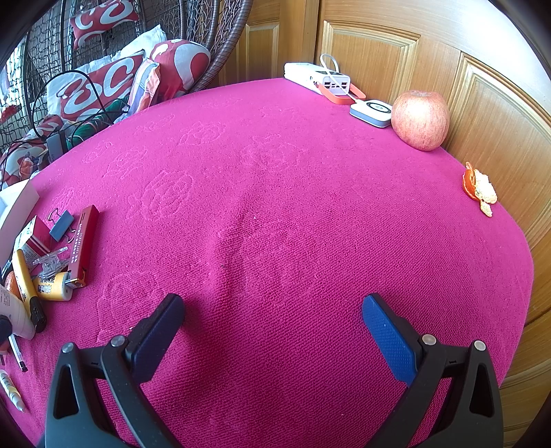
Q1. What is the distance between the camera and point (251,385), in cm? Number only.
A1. 8.7

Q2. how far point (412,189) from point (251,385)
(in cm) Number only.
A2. 20.7

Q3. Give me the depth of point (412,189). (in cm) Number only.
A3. 17.1

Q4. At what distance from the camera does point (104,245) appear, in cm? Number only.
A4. 13.3

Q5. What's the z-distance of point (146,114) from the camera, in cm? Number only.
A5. 28.6

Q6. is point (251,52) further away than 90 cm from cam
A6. No

